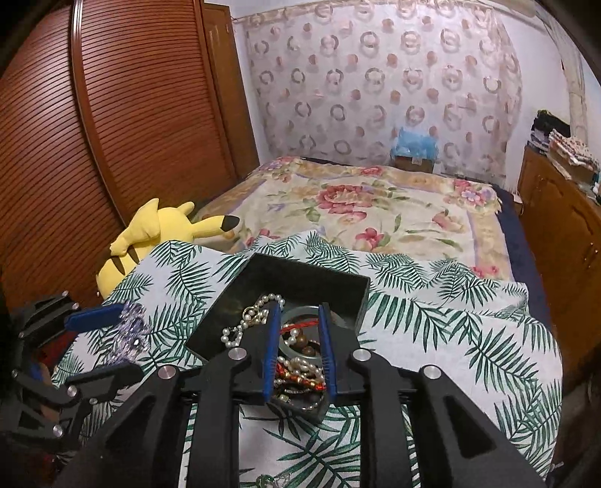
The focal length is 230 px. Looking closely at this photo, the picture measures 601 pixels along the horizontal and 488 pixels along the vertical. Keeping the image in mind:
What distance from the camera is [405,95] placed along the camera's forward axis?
132.4 centimetres

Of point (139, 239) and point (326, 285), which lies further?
point (139, 239)

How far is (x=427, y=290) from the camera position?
0.498 m

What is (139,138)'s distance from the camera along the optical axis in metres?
0.710

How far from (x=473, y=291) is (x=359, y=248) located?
0.414 meters

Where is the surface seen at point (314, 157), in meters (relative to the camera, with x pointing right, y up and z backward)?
(0.145, 0.898, -2.027)

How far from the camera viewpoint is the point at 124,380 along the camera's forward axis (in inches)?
3.51

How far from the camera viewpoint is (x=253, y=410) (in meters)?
0.175

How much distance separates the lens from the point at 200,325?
0.191 metres

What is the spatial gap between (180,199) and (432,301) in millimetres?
1098

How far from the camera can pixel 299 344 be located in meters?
0.198

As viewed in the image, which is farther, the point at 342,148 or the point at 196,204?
the point at 342,148

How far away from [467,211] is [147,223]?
1227 mm

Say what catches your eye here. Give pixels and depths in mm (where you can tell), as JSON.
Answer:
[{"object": "yellow plush toy", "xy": [150, 237], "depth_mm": 589}, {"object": "pearl necklace", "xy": [240, 327]}, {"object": "black open box", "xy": [349, 289], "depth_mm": 215}, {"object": "red beaded bracelet", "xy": [301, 375]}, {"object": "floral bedspread", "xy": [376, 210], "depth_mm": 901}]

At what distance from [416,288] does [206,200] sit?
1006mm

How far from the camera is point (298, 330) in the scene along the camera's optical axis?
20.9 cm

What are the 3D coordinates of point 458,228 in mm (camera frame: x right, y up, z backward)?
(622, 99, -743)

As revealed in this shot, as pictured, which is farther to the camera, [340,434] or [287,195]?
[287,195]
